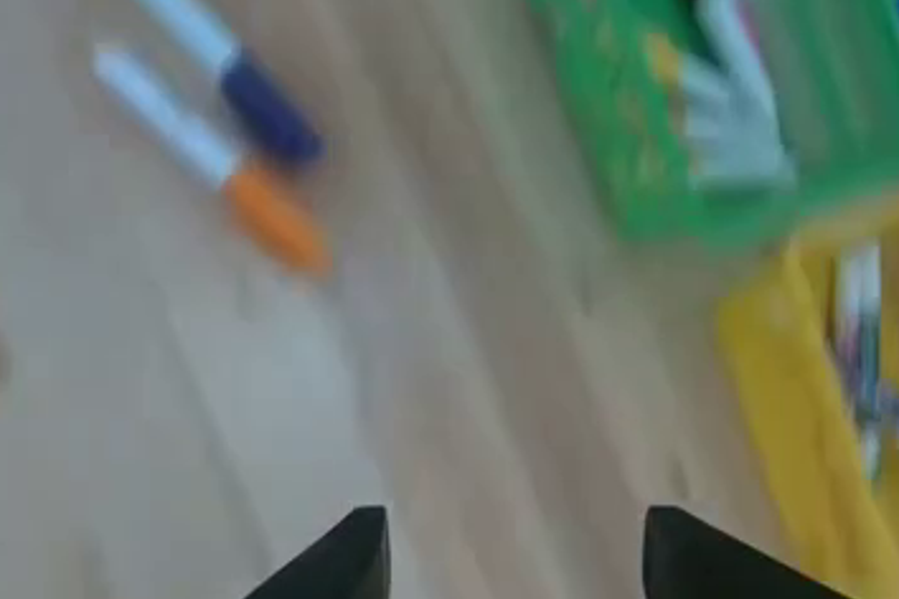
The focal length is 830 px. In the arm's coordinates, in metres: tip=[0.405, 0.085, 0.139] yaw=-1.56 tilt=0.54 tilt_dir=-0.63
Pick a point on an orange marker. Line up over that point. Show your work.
Orange marker: pixel (262, 201)
Where the gripper would land: (300, 484)
Gap right in the picture ~ -0.014 m
Gap up in the picture ~ 0.084 m
Picture right, in the arm's axes = (cos(yaw), sin(yaw)) = (cos(-1.56), sin(-1.56)) = (0.011, -1.000)
Picture up, in the arm's axes = (-sin(yaw), cos(yaw)) = (1.000, 0.011)
Move = gap right * picture right + gap up * picture up = -0.014 * (0.011, -1.000) + 0.084 * (1.000, 0.011) = (0.084, 0.015) m
Target = tip + move = (0.405, 0.085) + (0.084, 0.015) = (0.489, 0.100) m
Length of the move = sqrt(0.084**2 + 0.015**2) = 0.085 m
Lined up before moving (within 0.02 m)? 0.085 >= 0.02, so no
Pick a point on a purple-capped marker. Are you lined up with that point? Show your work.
Purple-capped marker: pixel (285, 135)
Where the gripper would land: (300, 484)
Gap right in the picture ~ -0.007 m
Gap up in the picture ~ 0.106 m
Picture right, in the arm's axes = (cos(yaw), sin(yaw)) = (cos(-1.56), sin(-1.56)) = (0.011, -1.000)
Picture up, in the arm's axes = (-sin(yaw), cos(yaw)) = (1.000, 0.011)
Move = gap right * picture right + gap up * picture up = -0.007 * (0.011, -1.000) + 0.106 * (1.000, 0.011) = (0.106, 0.008) m
Target = tip + move = (0.405, 0.085) + (0.106, 0.008) = (0.511, 0.093) m
Length of the move = sqrt(0.106**2 + 0.008**2) = 0.106 m
Lined up (within 0.02 m)? 0.106 >= 0.02, so no
